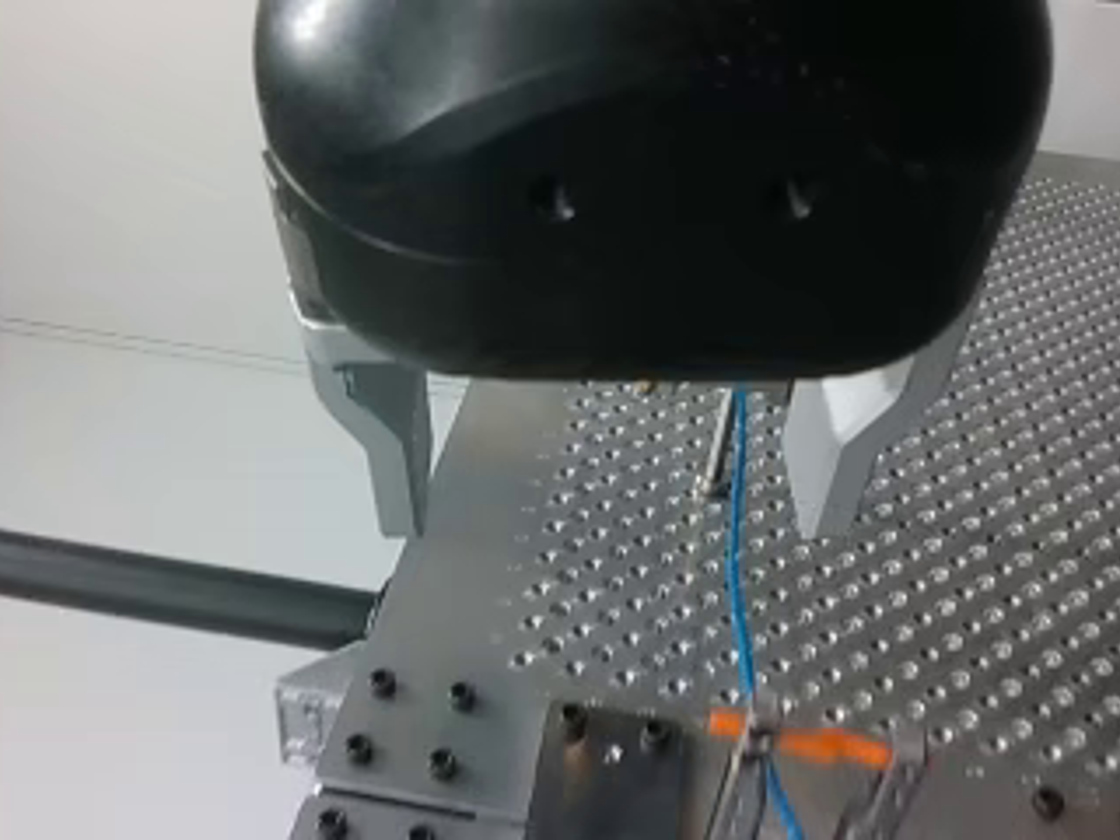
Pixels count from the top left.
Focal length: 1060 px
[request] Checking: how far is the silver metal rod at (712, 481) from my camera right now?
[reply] 20.1 inches.
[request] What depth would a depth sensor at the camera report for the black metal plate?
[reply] 14.7 inches.
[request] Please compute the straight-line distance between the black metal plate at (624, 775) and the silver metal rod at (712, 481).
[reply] 7.0 inches.
